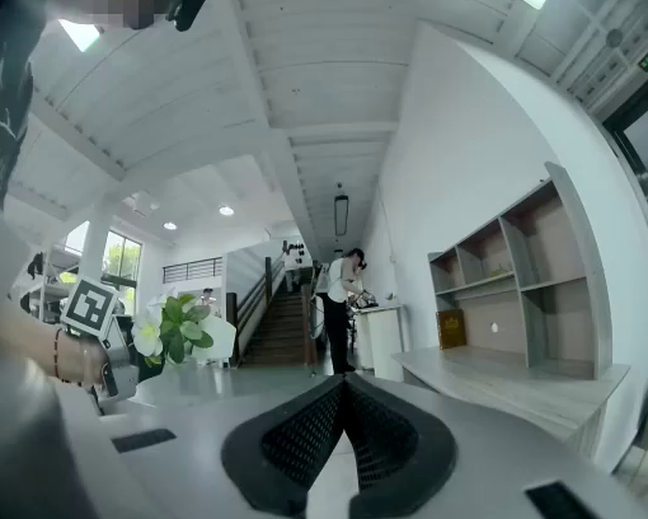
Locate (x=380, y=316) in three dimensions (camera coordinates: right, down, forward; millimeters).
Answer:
(513, 513, 1646)

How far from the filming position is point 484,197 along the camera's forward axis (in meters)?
0.736

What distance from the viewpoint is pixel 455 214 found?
998 mm

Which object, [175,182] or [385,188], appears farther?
[175,182]

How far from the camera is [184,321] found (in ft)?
0.769

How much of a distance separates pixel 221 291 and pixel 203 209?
237.4 centimetres

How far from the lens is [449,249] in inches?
35.14

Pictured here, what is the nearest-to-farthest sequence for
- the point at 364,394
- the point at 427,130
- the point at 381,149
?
the point at 364,394
the point at 427,130
the point at 381,149

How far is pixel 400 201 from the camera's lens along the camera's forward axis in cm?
188.1

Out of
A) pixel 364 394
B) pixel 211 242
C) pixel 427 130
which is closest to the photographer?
pixel 364 394

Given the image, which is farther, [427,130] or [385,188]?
[385,188]

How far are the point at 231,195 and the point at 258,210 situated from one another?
0.778 meters

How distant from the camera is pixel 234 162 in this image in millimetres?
3224

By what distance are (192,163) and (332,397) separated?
2.501 m

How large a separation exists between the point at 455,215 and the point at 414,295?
36.48 inches

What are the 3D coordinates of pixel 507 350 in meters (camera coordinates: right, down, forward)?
(0.821, 0.392, 0.578)

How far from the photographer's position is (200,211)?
4379 mm

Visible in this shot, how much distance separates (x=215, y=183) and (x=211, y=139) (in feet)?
7.503

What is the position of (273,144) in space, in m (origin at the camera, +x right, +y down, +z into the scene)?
(-0.526, -1.182, 1.841)

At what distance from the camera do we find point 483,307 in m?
0.768

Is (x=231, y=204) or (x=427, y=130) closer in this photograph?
(x=427, y=130)

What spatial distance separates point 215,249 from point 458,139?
6085 mm

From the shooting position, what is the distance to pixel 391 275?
2364mm
